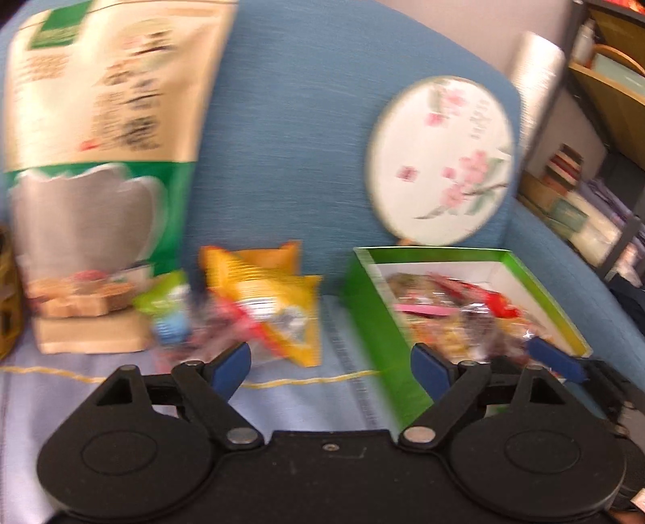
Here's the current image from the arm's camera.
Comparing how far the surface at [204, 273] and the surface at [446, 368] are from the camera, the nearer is the surface at [446, 368].
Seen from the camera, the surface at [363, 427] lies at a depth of 21.9cm.
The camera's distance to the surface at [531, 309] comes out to 35.9cm.
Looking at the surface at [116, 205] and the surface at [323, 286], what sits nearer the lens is the surface at [116, 205].
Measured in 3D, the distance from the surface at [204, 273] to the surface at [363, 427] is 19.1cm.
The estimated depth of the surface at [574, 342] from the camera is 29.2cm.
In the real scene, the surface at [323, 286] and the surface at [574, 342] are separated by 34.2cm, point to point.
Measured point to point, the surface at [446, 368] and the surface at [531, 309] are 35.8cm apart.
